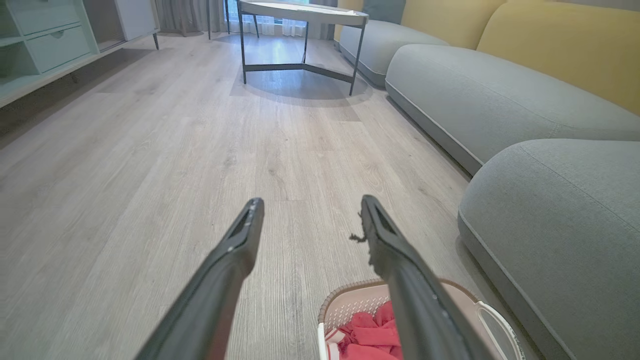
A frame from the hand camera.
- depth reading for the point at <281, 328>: 48.4 cm.
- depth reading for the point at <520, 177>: 49.0 cm.
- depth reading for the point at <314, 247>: 64.7 cm.
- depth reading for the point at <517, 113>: 75.3 cm.
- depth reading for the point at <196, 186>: 79.0 cm.
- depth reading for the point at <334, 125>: 124.8 cm.
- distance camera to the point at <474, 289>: 58.7 cm.
